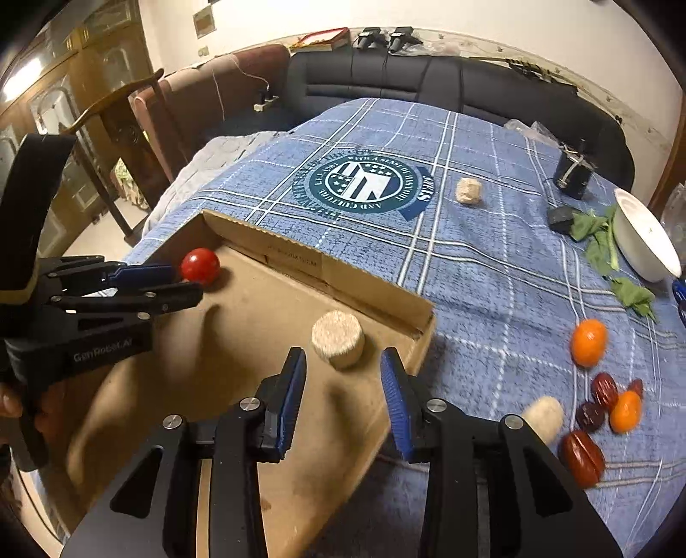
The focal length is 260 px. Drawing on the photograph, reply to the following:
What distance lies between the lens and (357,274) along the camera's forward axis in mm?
147

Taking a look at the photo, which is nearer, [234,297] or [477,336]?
[477,336]

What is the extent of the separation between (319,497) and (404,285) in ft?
0.476

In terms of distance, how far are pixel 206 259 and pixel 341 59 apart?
1.306 meters

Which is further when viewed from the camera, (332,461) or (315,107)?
(315,107)

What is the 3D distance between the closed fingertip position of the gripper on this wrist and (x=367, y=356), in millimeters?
28

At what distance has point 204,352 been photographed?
0.158 meters

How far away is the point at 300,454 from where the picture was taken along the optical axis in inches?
4.73

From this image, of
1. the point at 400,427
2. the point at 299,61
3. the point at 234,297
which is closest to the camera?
the point at 400,427

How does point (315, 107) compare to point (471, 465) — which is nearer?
point (471, 465)

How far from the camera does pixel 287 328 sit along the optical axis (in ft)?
0.546

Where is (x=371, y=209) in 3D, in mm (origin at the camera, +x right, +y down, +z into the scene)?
(28, -71, 235)

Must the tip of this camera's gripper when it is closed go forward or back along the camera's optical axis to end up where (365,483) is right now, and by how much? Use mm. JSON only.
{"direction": "back", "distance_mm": 18}

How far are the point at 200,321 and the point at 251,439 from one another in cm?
13.4

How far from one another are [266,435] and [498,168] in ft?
1.213

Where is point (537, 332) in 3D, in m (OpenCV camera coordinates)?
(0.141, 0.033, 0.149)

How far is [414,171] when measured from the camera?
27.0cm

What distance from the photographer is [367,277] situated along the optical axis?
143 millimetres

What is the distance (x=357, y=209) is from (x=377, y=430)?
18.7cm

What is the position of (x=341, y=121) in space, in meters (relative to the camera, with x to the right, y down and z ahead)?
(0.001, -0.265, 0.366)

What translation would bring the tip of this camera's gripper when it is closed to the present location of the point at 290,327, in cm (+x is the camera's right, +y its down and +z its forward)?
(-3.4, -1.0, 3.8)

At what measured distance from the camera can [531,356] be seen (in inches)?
5.52

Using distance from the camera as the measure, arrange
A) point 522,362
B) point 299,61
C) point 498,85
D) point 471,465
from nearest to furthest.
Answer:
1. point 471,465
2. point 522,362
3. point 498,85
4. point 299,61

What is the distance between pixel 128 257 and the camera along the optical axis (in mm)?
218

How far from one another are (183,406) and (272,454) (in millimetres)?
113

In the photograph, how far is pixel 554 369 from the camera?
13.1 cm

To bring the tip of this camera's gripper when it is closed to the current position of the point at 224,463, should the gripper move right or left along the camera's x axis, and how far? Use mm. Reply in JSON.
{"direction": "left", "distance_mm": 30}
